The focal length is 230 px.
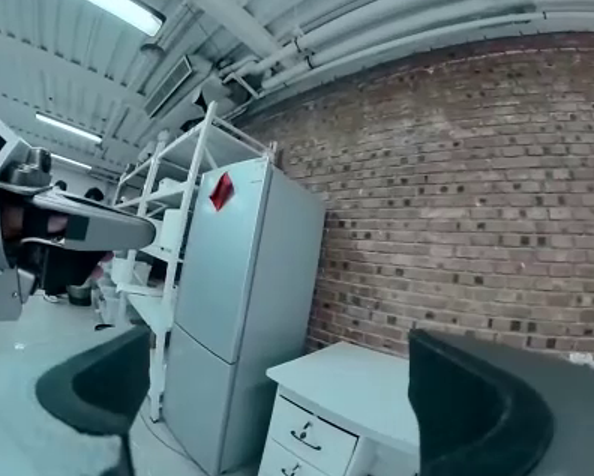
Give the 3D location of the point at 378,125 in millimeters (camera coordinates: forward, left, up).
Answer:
(1307, -526, 694)

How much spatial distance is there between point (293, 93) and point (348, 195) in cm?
118.1

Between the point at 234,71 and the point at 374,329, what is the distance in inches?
87.28

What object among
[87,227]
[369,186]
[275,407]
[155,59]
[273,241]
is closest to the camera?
[87,227]

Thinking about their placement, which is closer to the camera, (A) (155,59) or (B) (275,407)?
(B) (275,407)

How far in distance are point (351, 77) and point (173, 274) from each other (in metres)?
1.834

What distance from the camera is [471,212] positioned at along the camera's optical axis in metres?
0.957

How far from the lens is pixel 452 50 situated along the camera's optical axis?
105.8cm

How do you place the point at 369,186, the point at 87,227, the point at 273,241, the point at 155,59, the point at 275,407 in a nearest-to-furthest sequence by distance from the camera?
the point at 87,227
the point at 275,407
the point at 273,241
the point at 369,186
the point at 155,59

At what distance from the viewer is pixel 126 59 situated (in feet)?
5.363

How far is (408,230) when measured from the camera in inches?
44.24

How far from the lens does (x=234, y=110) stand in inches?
80.46

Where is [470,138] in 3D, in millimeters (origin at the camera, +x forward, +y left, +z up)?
(986, -912, 492)

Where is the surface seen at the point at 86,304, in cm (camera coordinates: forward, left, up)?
(217.8, 267.5, -91.3)

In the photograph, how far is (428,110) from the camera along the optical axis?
1133 mm

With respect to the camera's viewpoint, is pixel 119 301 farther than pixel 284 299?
Yes

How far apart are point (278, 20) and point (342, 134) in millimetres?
1130

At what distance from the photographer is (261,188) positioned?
0.898 meters

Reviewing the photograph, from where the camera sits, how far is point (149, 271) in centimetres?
193.1

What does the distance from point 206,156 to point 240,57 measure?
1332 mm

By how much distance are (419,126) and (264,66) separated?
3.898ft

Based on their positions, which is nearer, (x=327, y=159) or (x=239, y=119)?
(x=327, y=159)

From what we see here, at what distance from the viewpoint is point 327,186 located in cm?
145.9
